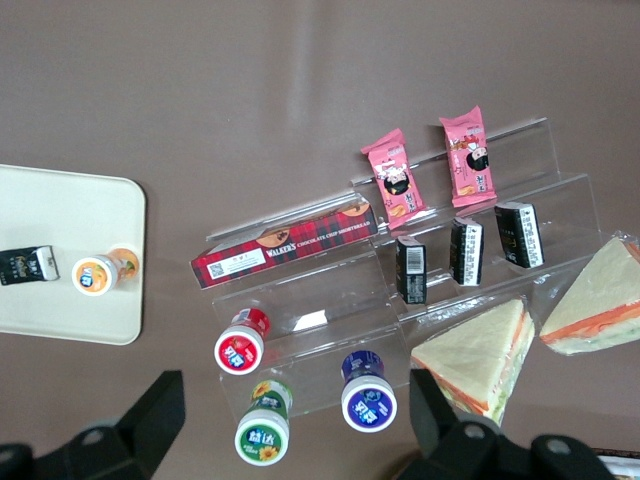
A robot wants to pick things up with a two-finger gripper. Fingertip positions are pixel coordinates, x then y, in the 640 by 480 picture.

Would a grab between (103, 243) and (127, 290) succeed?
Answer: Yes

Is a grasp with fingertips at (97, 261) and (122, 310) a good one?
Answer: No

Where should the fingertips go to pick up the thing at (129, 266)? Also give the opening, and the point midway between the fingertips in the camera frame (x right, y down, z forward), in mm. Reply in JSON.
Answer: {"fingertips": [[92, 248], [116, 295]], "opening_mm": 74, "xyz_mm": [-313, 45, 546]}

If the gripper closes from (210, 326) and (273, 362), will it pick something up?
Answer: Yes

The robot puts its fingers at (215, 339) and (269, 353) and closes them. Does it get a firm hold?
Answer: Yes

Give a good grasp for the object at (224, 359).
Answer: [[215, 329], [270, 356]]

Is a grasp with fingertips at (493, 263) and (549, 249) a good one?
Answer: Yes

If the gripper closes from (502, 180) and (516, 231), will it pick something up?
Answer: No

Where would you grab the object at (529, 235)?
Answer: [[490, 240], [542, 221]]

